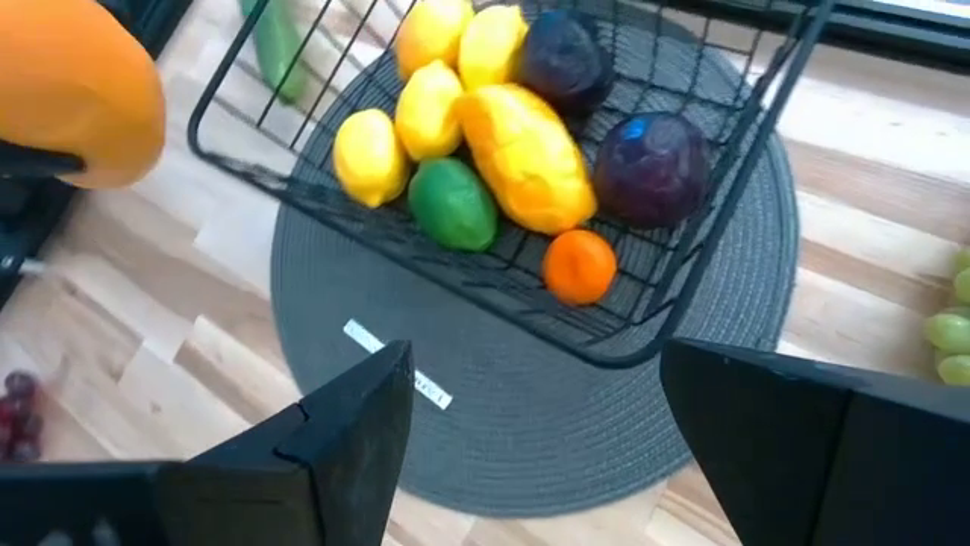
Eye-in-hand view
Move the end effector until it points at the cucumber — how far in each direction, sideways and vertical (cm)? Reply in plain English.
Correction is 20.0 cm left and 9.9 cm up.
Straight-line distance, gripper fingertips to the yellow mango (cm)? Reply in plain English.
Looks like 20.4 cm.
Gripper needs to go left or right to reach the green fruit? Reply in plain English.
Going by the photo, left.
How far in front of the end effector tip, along its axis, is the green fruit (cm)? Reply in plain English.
20.6 cm from the fingertips.
